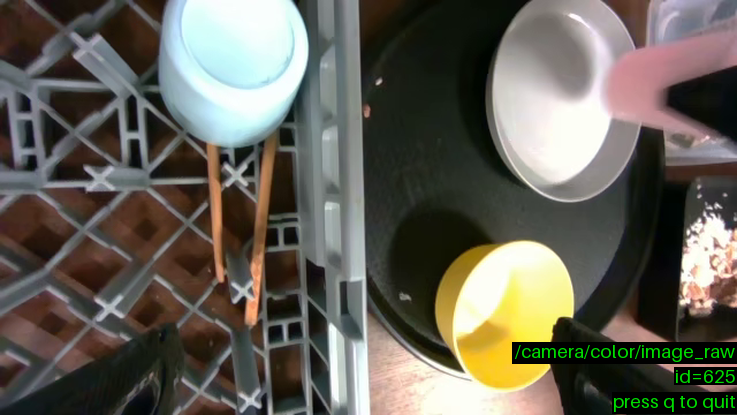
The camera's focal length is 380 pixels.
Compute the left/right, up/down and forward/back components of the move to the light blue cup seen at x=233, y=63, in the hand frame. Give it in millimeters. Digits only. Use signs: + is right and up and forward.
-54, +58, +91
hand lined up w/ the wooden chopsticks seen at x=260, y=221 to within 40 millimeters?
No.
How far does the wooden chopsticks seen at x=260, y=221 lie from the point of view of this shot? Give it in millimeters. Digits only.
242
